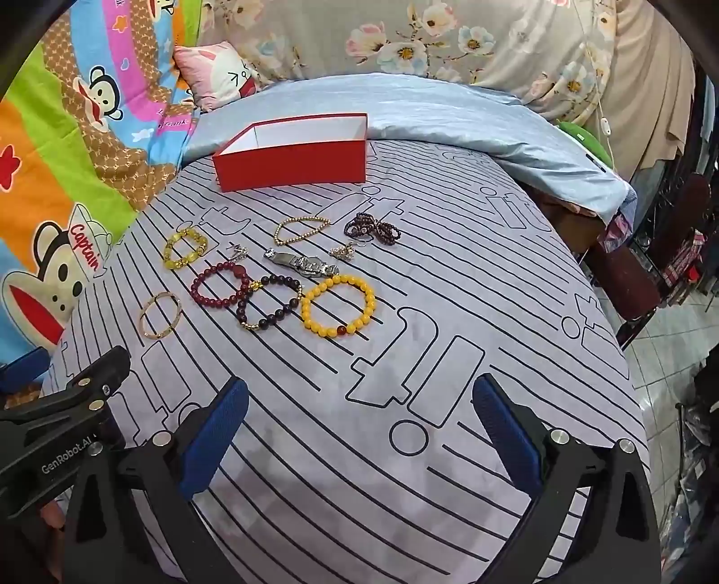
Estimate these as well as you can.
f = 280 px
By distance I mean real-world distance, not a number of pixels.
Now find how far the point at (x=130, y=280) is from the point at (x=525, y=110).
1.418 meters
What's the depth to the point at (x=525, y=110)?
0.840 meters
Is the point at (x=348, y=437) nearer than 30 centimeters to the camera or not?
yes
